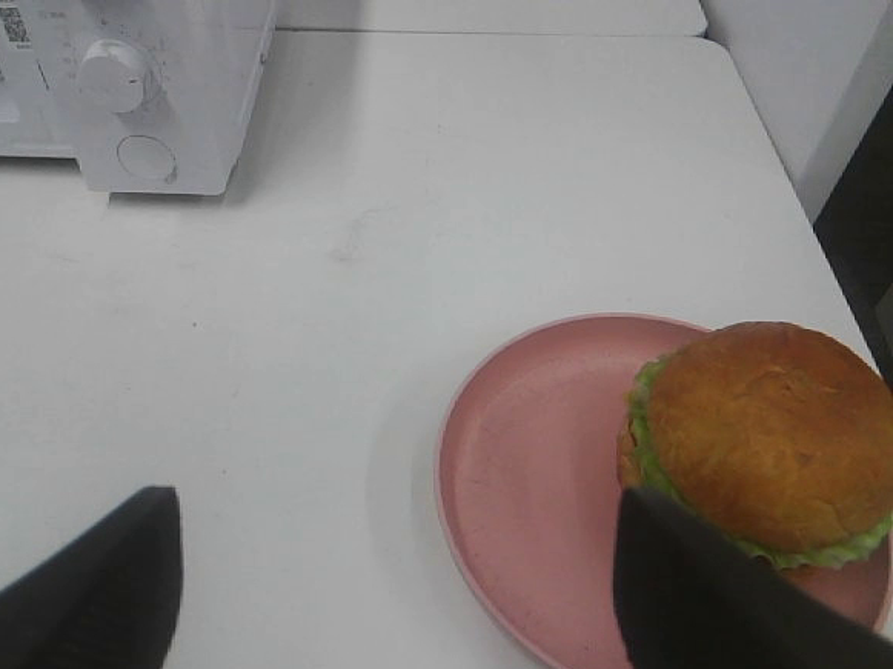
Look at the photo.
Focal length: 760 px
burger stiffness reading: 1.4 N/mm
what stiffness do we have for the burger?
The burger's stiffness is 1.4 N/mm.

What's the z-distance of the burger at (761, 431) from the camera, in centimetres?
28

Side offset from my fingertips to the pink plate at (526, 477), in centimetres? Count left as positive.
-7

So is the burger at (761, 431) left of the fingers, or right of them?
right

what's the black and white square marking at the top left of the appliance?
a QR code

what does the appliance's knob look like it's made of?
white plastic

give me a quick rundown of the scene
A burger with lettuce sits on the right side of a round pink plate on a white table. A white appliance with a knob is at the top left, and the space between it and the plate is mostly clear. Two dark, blurry gripper fingers show at the bottom of the view.

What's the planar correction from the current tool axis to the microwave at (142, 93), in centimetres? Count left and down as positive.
(14, -5)

